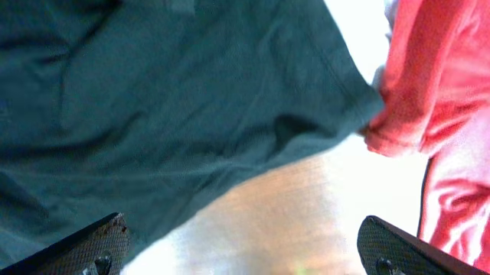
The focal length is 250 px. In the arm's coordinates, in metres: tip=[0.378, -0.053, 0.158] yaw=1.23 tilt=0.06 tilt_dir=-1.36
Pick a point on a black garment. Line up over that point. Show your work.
Black garment: pixel (164, 101)
Spot straight below the gripper: (252, 98)
Offset right in the picture ≈ -0.088 m
Offset up in the picture ≈ -0.006 m
Picture right, in the arm's axes = (cos(yaw), sin(yaw)) = (cos(1.23), sin(1.23)) = (0.334, 0.942)
Picture up, in the arm's axes = (-sin(yaw), cos(yaw)) = (-0.942, 0.334)
Move = offset right × picture right + offset up × picture up = -0.088 × (0.334, 0.942) + (-0.006) × (-0.942, 0.334) = (-0.024, -0.085) m
Goal = tip + move = (0.378, -0.053) + (-0.024, -0.085) = (0.354, -0.138) m
Length of the move = √((-0.024)² + (-0.085)²) = 0.088 m
Lined up to begin with (within 0.02 m)? 0.088 ≥ 0.02, so no
